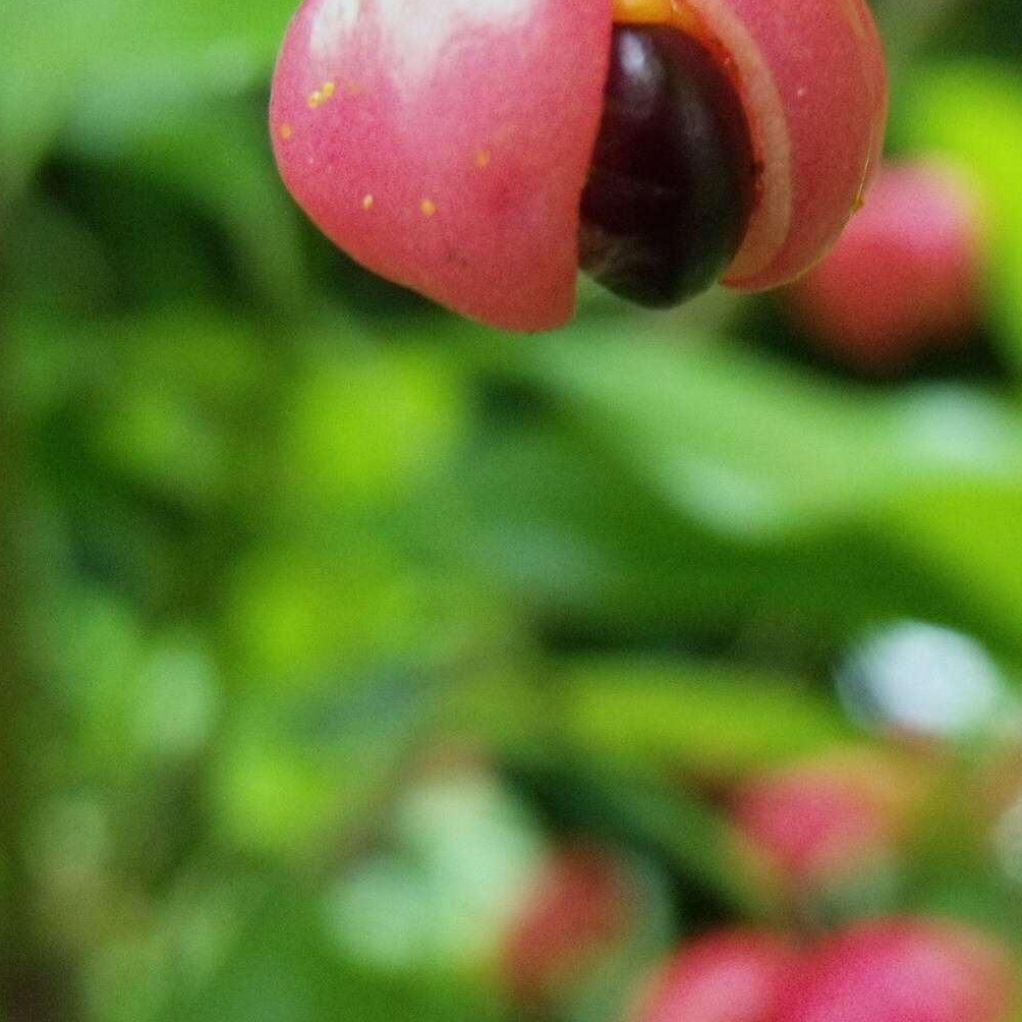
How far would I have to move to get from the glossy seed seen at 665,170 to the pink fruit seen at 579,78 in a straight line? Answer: Roughly 4 millimeters.
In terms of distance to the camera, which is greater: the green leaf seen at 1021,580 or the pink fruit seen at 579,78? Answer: The green leaf.
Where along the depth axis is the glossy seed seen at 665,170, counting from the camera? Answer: Roughly 70 millimeters.
